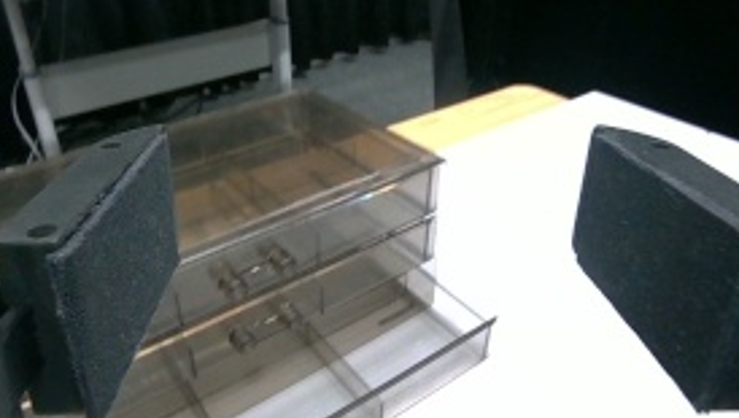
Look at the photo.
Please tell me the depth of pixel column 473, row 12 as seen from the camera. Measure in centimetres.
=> It's about 148.3 cm away.
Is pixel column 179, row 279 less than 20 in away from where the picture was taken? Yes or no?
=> yes
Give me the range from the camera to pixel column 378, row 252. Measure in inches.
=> About 12.5 in from the camera.
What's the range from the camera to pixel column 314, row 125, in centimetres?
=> 37.7 cm from the camera.
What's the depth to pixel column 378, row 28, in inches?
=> 111.2 in from the camera.
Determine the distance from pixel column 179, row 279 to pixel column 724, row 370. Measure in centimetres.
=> Estimated: 20.2 cm.
